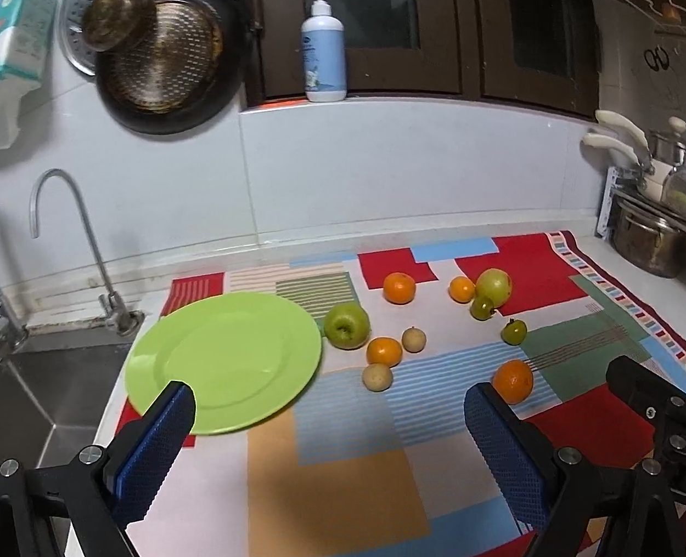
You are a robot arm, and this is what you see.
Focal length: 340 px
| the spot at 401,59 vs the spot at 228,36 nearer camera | The spot at 228,36. |
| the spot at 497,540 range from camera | 16.5 cm. |
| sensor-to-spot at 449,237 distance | 54.5 cm. |
